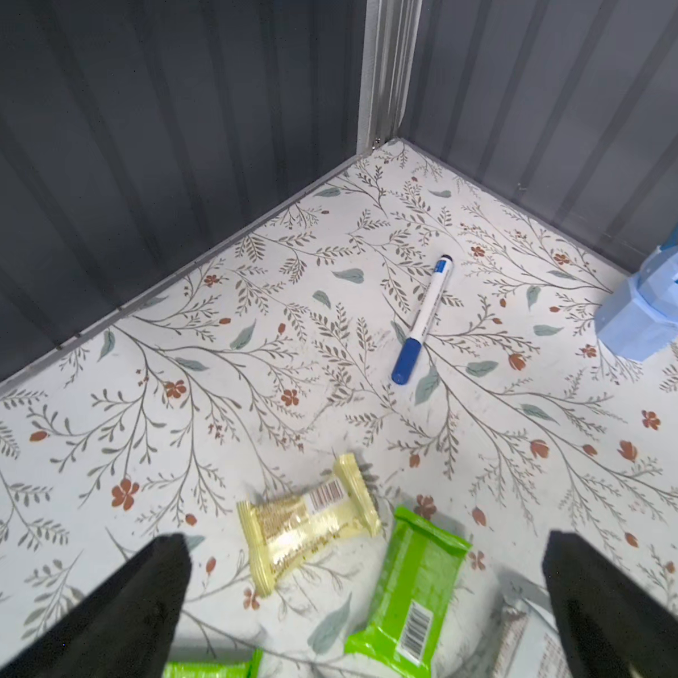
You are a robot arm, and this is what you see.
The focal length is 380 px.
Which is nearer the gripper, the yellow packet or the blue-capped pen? The yellow packet
